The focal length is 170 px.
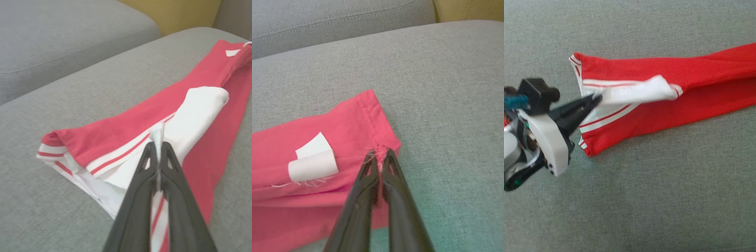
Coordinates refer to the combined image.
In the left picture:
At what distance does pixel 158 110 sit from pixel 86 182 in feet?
0.408

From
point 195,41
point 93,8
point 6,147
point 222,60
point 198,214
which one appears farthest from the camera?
point 93,8

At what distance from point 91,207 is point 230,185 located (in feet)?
0.490

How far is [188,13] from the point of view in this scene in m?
0.616

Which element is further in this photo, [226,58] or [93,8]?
[93,8]

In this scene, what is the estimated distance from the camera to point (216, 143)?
0.201m

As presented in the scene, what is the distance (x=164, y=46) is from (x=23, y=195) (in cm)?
37.3

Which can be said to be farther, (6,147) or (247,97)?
(247,97)

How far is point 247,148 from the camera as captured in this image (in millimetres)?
202

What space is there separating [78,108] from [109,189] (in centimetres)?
14.0

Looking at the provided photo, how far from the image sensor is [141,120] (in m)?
0.211

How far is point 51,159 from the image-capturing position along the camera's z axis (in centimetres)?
18.0

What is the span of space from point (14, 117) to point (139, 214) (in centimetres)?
25.3

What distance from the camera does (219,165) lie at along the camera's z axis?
0.603 feet

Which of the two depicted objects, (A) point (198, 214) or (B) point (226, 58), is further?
(B) point (226, 58)

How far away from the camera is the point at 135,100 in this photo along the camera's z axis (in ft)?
0.859

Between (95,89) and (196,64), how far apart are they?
0.204 metres

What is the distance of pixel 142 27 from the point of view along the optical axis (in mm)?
582

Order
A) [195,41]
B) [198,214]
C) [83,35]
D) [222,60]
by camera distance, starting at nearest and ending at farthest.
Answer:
[198,214] → [222,60] → [195,41] → [83,35]

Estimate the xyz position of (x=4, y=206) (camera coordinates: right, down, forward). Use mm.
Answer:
(-112, 76, 174)

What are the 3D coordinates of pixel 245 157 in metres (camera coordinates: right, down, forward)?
(0.152, 0.040, 0.193)

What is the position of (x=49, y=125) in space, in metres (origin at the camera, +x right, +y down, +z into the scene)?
(-0.097, -0.001, 0.241)

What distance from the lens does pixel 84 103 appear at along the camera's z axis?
26.5cm
